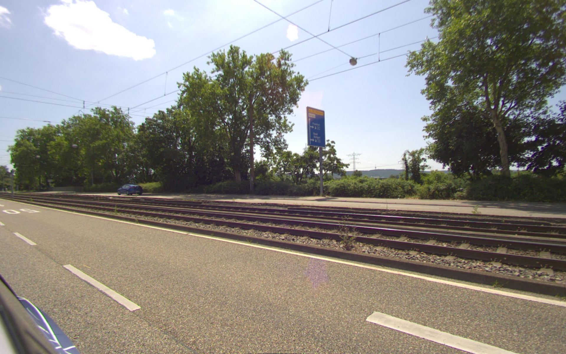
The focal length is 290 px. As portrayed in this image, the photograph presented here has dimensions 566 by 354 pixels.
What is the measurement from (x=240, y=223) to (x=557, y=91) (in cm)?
2498

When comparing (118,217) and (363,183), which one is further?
(363,183)

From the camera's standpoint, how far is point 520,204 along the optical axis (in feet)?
55.1

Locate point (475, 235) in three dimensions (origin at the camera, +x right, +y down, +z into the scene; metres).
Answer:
(4.73, 1.39, 7.04)

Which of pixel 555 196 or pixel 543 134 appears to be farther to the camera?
pixel 543 134

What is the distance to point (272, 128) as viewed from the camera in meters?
34.2

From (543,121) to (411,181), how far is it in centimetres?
1157

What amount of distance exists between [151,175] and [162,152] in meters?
14.0

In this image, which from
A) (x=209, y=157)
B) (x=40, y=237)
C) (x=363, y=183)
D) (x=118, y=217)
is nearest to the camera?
(x=40, y=237)

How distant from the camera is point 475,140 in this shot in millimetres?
21023

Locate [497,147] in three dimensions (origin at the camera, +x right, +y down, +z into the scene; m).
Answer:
(16.72, -2.11, 22.49)

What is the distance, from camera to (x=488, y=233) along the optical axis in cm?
761

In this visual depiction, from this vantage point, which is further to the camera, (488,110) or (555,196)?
(488,110)

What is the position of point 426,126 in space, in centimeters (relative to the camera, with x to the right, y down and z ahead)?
(1258, -408, 2501)

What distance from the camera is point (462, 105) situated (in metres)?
24.3

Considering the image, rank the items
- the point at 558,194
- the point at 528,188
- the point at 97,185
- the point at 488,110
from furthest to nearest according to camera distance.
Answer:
the point at 97,185
the point at 488,110
the point at 528,188
the point at 558,194

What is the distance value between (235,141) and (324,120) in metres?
11.7

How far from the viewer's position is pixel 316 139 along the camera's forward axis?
26852 millimetres

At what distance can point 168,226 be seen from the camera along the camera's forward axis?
9.95 meters

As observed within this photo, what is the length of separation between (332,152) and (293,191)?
29.8 feet

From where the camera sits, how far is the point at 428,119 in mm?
24535

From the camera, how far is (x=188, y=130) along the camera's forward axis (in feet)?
121

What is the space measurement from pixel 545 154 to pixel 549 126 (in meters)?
2.50
